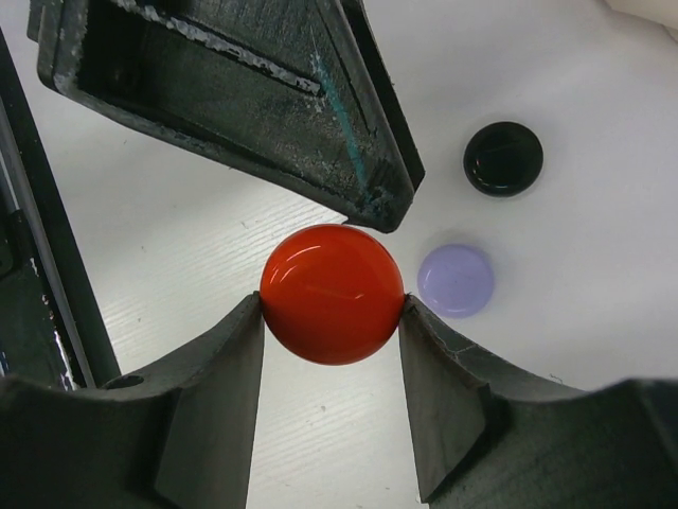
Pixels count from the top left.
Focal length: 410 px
- To look directly at the black disc at pixel (503, 158), should a person facing the camera head-on turn left or right?
- Left
- If you cropped rows off the bottom of the photo one at a time, which of the black disc at pixel (503, 158) or the purple disc at pixel (456, 280) would disappear first?
- The purple disc
